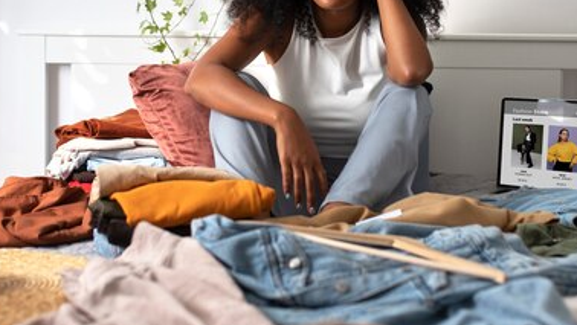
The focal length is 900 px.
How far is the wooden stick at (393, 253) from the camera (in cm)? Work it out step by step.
Endpoints: (250, 221), (506, 275)
Physical size: about 34.8 cm
Apparent size = sqrt((506 - 250)^2 + (275 - 221)^2) = 262 px
Distance from the camera = focal length * physical size / apparent size = 900 * 34.8 / 262 = 119.5 cm
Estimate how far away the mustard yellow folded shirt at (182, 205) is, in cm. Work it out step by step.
Endpoints: (121, 209), (274, 192)
Physical size: about 24.2 cm
Apparent size = sqrt((274 - 121)^2 + (209 - 192)^2) = 154 px
Distance from the camera = focal length * physical size / apparent size = 900 * 24.2 / 154 = 141.4 cm
